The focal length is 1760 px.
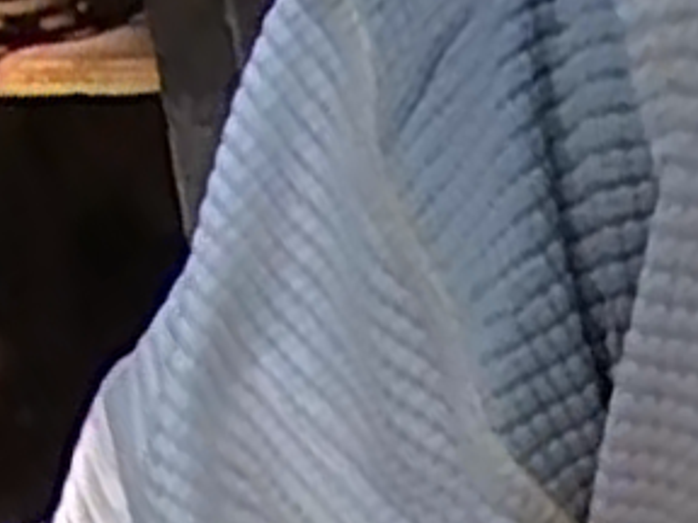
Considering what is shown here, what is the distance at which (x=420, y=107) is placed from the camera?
0.835 feet

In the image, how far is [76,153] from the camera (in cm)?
111.2

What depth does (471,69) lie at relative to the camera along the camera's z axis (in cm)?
24.4

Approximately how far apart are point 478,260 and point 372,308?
0.03m

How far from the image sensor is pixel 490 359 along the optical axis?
0.795 ft

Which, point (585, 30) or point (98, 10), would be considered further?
point (98, 10)

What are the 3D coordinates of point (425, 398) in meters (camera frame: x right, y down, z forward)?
(0.011, 0.021, 0.265)

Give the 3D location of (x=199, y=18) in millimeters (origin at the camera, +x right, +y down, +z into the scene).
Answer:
(-40, -66, 479)

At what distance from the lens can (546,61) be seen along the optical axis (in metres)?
0.24

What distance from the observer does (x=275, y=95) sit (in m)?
0.28

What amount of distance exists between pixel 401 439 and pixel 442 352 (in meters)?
0.02

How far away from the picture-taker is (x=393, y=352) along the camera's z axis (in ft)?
0.88

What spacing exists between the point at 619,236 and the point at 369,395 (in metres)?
0.06

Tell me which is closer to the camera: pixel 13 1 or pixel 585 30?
pixel 585 30

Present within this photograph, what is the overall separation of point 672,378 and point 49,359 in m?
1.04

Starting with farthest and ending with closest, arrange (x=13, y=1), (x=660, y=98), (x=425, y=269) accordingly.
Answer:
(x=13, y=1) → (x=425, y=269) → (x=660, y=98)

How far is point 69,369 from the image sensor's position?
1276 mm

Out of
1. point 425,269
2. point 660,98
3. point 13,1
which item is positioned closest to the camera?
point 660,98

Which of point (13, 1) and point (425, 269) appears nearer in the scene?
point (425, 269)

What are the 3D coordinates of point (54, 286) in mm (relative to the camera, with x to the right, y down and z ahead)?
(-201, 17, 1200)

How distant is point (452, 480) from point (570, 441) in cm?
2.8

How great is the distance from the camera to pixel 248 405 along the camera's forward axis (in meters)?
0.28

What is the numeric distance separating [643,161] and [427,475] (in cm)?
6.5
